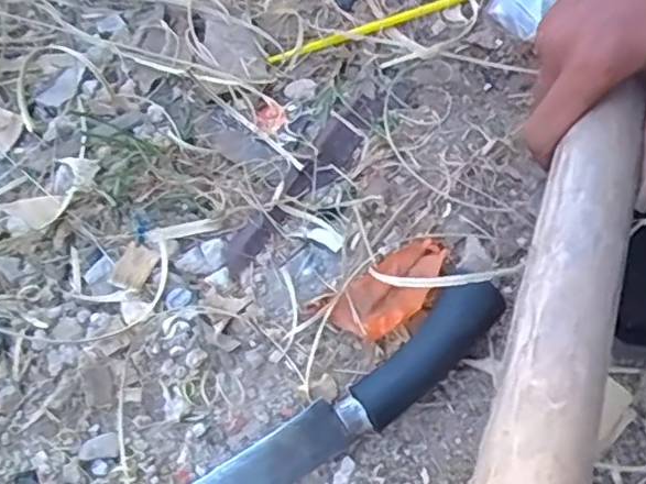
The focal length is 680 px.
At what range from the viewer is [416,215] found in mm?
444

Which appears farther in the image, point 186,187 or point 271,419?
point 186,187

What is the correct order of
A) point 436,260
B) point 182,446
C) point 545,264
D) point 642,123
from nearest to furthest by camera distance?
1. point 545,264
2. point 642,123
3. point 182,446
4. point 436,260

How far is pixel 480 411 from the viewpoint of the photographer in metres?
0.389

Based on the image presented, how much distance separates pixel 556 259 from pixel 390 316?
12.1 cm

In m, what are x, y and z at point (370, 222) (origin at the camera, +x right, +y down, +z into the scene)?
(0.031, -0.013, 0.443)

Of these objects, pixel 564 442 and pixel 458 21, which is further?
pixel 458 21

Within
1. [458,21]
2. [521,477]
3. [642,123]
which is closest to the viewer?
[521,477]

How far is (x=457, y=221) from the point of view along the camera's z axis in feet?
1.445

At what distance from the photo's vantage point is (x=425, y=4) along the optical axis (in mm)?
529

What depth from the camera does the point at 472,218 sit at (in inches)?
17.43

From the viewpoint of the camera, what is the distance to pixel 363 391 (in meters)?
0.373

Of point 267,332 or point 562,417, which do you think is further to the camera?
point 267,332

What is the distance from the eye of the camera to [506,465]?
0.249 metres

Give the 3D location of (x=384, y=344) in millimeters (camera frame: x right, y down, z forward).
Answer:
(37, 61, 406)

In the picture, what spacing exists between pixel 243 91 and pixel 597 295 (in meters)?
0.288

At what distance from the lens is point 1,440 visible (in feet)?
1.217

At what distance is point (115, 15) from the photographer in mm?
505

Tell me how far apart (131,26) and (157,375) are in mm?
266

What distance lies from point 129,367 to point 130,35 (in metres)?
0.251

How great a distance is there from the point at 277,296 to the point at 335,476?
4.36 inches

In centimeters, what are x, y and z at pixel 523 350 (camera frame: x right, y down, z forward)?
(8.0, 4.3, 27.6)

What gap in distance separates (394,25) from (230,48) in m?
0.127
